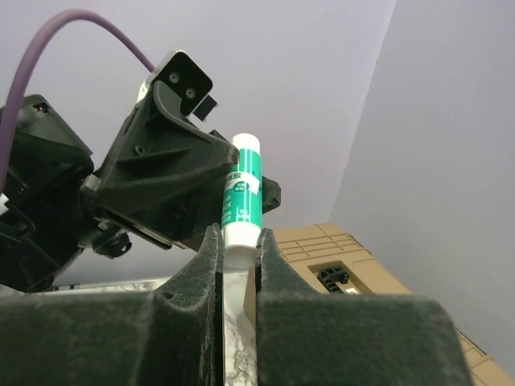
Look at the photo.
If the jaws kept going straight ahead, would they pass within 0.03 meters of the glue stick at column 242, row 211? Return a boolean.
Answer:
True
